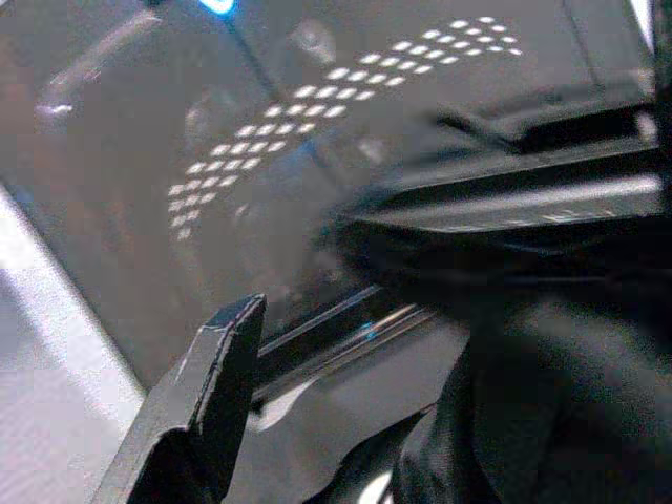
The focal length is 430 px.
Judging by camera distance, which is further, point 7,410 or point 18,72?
point 7,410

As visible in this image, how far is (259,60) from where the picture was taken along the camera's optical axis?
10.79 inches

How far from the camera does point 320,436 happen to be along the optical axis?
1.001 feet

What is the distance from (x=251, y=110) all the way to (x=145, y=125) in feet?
0.228

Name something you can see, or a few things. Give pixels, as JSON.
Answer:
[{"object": "dark cloth", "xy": [546, 410]}]

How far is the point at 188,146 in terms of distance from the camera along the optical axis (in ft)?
0.926

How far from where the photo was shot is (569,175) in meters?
0.073

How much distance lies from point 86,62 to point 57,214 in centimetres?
10.0

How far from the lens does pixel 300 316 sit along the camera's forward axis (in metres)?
0.321

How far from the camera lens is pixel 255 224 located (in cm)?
30.1

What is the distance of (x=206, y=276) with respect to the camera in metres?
0.302

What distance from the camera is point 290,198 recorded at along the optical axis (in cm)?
30.1

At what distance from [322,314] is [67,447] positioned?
1.058 feet

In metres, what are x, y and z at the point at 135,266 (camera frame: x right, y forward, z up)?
(-0.139, 0.291, -0.014)

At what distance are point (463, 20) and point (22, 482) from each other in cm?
52.5

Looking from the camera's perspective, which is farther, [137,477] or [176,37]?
[176,37]

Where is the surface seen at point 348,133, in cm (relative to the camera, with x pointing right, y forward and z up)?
(0.8, 29.4, 7.8)

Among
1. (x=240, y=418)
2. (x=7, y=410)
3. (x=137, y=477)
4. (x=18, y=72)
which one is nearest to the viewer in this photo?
(x=137, y=477)
